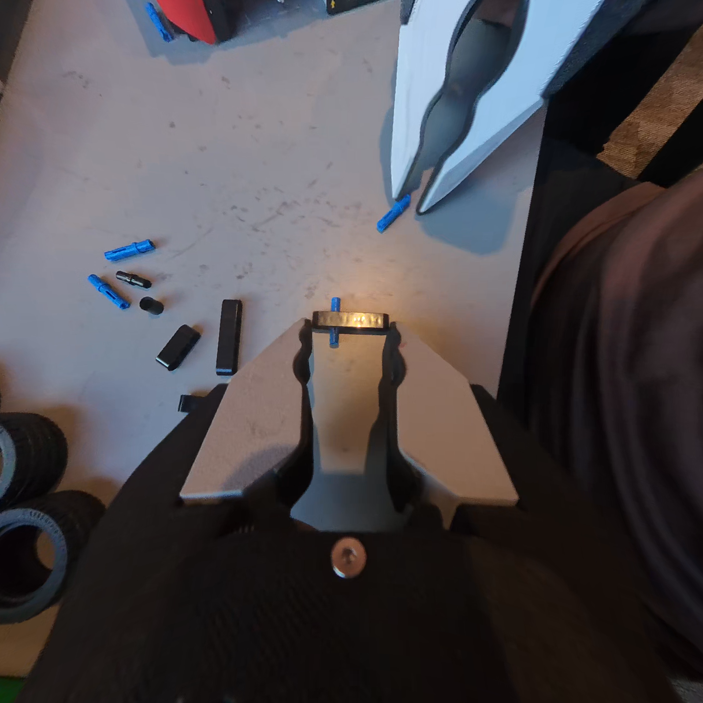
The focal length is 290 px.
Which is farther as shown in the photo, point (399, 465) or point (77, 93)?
point (77, 93)

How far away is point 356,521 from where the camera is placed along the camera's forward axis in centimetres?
14.0

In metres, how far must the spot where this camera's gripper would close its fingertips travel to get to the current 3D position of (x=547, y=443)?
0.167

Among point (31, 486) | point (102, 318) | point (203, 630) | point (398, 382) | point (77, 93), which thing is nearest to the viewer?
point (203, 630)

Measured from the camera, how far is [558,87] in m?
0.119

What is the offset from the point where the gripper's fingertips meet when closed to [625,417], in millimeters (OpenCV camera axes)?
(145, 50, 4)

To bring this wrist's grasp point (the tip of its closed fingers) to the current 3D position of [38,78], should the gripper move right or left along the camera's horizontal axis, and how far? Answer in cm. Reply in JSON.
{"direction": "left", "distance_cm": 18.7}

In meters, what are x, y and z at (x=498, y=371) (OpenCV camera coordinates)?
(0.076, 0.010, 0.153)

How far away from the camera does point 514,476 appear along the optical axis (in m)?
0.067

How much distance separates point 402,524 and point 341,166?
0.194 m

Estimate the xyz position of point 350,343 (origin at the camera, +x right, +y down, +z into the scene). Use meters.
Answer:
(0.000, -0.004, 0.154)

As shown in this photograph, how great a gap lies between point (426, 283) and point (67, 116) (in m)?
0.230

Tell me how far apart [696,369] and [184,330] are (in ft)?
0.788

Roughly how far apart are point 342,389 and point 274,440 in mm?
77

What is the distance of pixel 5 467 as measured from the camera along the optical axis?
121 mm

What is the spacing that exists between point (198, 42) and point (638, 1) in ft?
0.722

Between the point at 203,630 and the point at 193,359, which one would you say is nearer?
the point at 203,630

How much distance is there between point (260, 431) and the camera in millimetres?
77

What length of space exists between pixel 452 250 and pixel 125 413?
19.0cm

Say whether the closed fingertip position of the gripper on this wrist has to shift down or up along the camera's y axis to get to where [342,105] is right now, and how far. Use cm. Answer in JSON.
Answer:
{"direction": "up", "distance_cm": 13.2}

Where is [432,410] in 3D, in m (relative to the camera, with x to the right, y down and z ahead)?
(0.023, 0.017, 0.083)

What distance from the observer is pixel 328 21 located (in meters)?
0.185

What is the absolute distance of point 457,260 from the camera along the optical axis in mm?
162

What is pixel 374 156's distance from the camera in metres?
0.171

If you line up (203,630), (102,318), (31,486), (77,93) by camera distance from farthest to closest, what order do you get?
(77,93)
(102,318)
(31,486)
(203,630)

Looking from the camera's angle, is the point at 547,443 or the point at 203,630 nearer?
the point at 203,630

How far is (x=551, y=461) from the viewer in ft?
0.231
